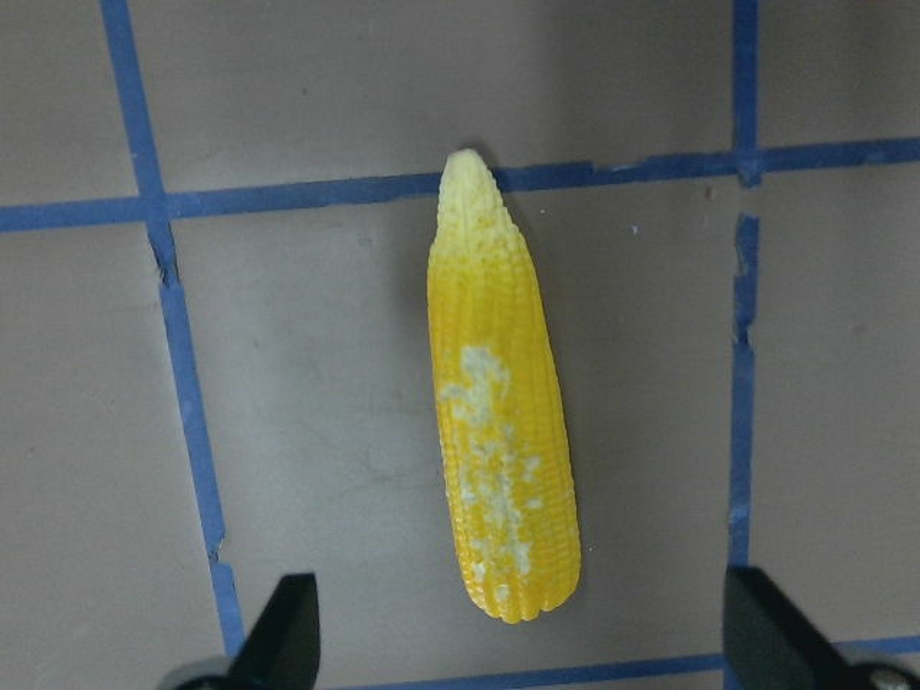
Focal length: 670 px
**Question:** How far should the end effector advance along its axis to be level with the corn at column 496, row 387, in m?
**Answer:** Approx. 0.09 m

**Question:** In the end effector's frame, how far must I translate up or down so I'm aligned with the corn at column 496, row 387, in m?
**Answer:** 0.03 m up

